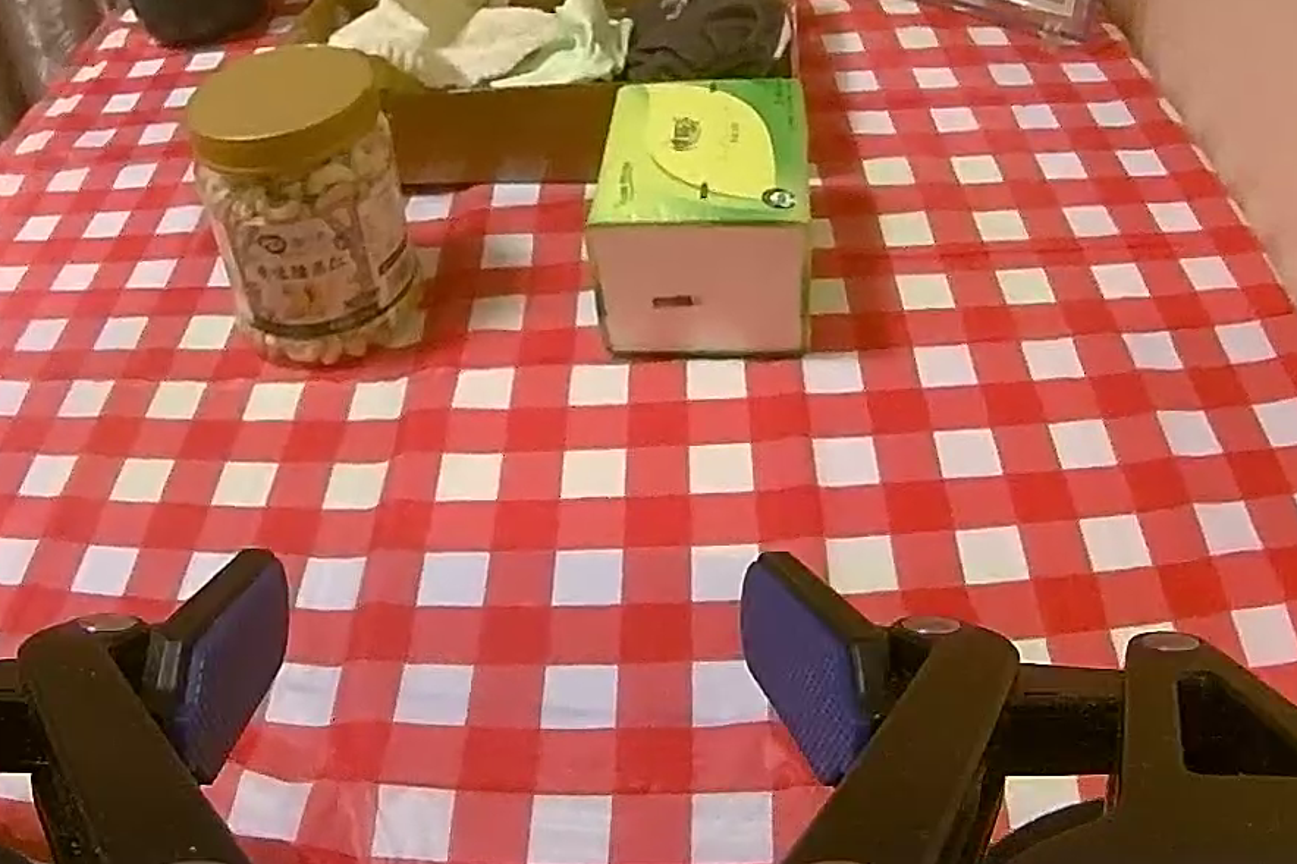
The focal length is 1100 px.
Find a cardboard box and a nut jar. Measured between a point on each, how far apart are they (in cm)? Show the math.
Cardboard box: pixel (702, 206), depth ≈ 46.4 cm
Nut jar: pixel (294, 160), depth ≈ 48.1 cm
Difference in the image plane ≈ 18.0 cm
Depth difference = 48.1 - 46.4 = 1.7 cm
Total distance = sqrt(difference in the image plane^2 + depth difference^2) = sqrt(18.0^2 + 1.7^2) = 18.1 cm
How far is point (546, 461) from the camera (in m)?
0.478
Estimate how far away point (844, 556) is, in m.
0.414
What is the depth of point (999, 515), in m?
0.414
